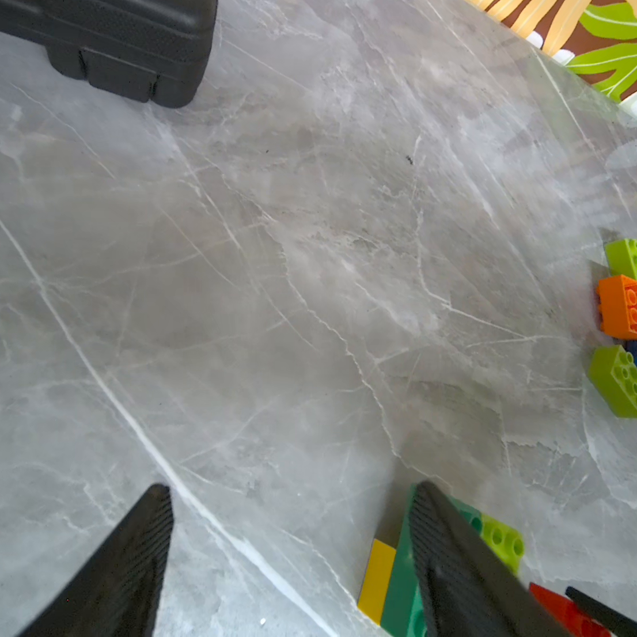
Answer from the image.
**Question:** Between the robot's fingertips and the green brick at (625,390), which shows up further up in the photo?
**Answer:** the green brick at (625,390)

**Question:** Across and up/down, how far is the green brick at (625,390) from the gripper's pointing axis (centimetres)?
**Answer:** right 27.1 centimetres, down 12.3 centimetres

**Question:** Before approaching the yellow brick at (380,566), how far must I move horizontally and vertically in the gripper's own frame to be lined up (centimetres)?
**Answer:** right 4.7 centimetres, down 12.6 centimetres

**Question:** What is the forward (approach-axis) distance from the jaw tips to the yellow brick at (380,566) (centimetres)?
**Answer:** 5.7 centimetres

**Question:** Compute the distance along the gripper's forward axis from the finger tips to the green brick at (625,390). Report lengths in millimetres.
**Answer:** 182 millimetres

